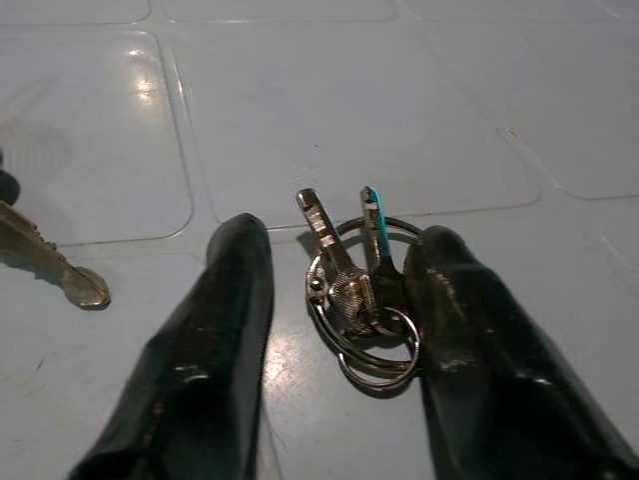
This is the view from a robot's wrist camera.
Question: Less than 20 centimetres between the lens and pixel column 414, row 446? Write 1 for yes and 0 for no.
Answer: 1

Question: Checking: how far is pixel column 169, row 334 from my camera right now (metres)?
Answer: Around 0.07 metres.

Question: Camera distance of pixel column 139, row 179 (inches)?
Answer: Around 5 inches.

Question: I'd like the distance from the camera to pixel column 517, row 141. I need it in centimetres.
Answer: Around 14 centimetres.

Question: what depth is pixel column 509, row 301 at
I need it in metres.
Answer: Around 0.08 metres.

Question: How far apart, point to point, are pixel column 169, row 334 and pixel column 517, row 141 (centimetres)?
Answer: Around 13 centimetres.

